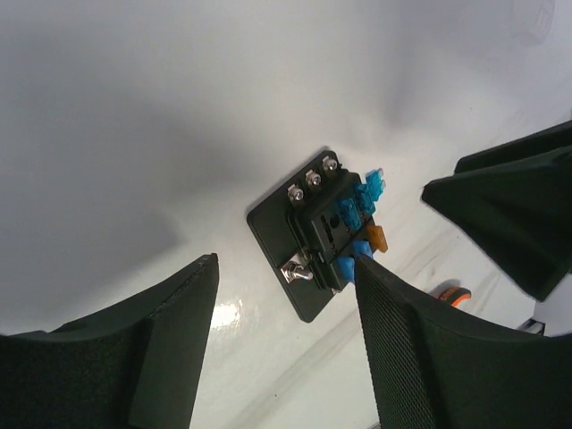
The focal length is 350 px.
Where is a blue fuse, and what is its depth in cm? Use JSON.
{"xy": [349, 210], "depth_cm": 19.1}
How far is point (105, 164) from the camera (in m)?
0.139
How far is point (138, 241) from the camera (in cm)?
15.1
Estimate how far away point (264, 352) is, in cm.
20.5
